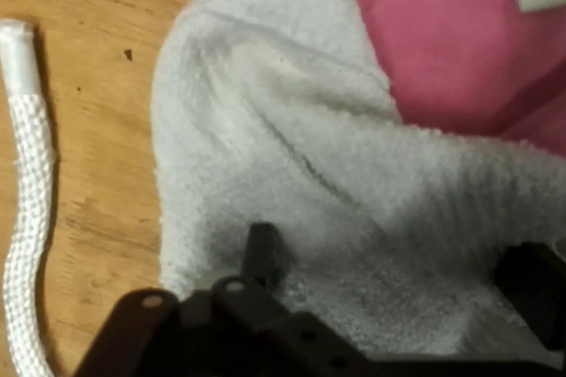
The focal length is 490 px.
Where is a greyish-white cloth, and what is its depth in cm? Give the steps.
Location: (268, 90)
Edge pixels: (155, 68), (523, 323)
Span in pixels = sqrt((523 - 155)^2 + (323 - 68)^2) = 448 px
Real span: about 14.0 cm
Depth = focal length * real span / span in pixels = 490 * 14.0 / 448 = 15.3 cm
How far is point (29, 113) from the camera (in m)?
0.205
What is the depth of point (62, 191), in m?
0.224
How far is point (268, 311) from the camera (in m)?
0.107
